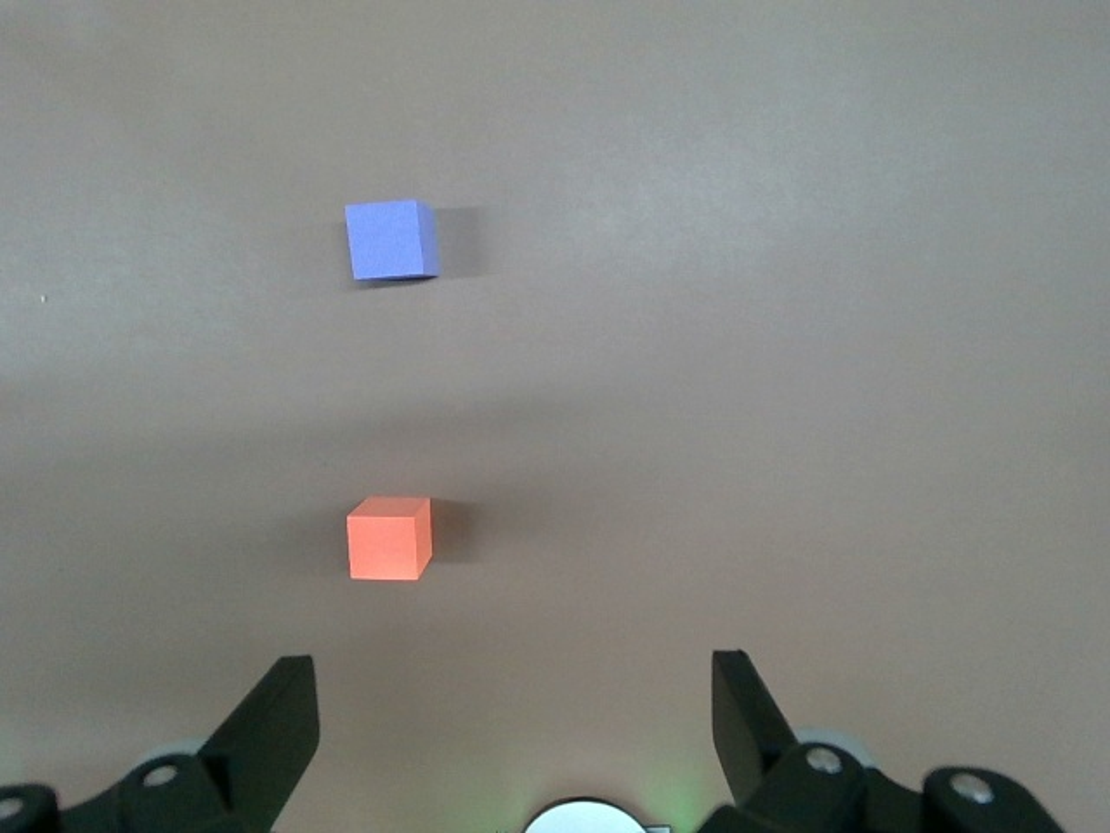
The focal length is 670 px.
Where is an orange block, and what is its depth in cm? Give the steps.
Location: (387, 528)
Endpoints: (349, 537), (430, 537)
Size in the image = 430 - 349 = 81 px
Real size ~ 7.3 cm
Depth = focal length * real size / size in the image = 670 * 7.3 / 81 = 60.4 cm
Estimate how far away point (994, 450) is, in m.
0.62
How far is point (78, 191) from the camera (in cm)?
61.4
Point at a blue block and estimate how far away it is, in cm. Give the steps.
Location: (391, 235)
Endpoints: (350, 244), (434, 237)
Size in the image = sqrt((434 - 350)**2 + (244 - 237)**2) = 84 px
Real size ~ 7.1 cm
Depth = focal length * real size / size in the image = 670 * 7.1 / 84 = 56.6 cm
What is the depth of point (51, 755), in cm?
73.0
